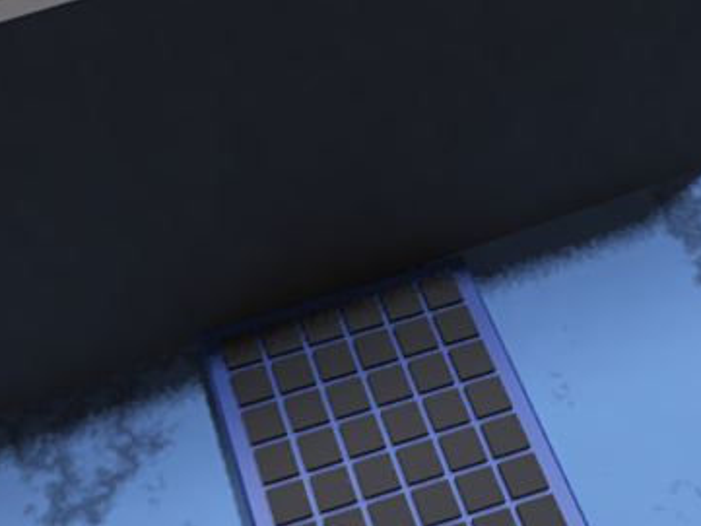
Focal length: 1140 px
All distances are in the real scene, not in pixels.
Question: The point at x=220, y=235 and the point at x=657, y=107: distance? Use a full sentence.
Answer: As the crow flies, the point at x=220, y=235 to the point at x=657, y=107 is 20.7 cm.

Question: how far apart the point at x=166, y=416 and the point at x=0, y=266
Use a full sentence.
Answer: The real-world distance between the point at x=166, y=416 and the point at x=0, y=266 is approximately 11.5 cm.

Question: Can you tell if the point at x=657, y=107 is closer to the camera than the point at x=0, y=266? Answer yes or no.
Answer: No

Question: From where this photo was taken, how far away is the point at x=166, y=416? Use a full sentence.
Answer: The range from the camera to the point at x=166, y=416 is 51.2 cm.

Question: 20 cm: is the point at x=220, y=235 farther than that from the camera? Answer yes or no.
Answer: Yes

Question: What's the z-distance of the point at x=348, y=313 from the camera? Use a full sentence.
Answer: Measured from the camera, the point at x=348, y=313 is 51.9 cm away.

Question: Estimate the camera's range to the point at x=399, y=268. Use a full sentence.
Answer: The camera is separated from the point at x=399, y=268 by 54.7 cm.

